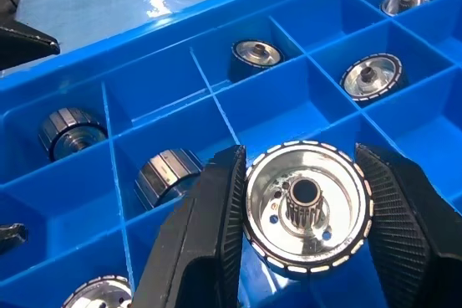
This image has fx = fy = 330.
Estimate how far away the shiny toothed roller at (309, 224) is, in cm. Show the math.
Actual size: about 3.6 cm
Endpoints: (302, 141), (314, 274)
Size in the image = sqrt((314 - 302)^2 + (274 - 141)^2) = 134 px
Depth = focal length * actual size / size in the image = 330 * 3.6 / 134 = 8.9 cm
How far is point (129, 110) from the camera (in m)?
0.213
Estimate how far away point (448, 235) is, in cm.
6.3
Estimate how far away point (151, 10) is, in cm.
34.5
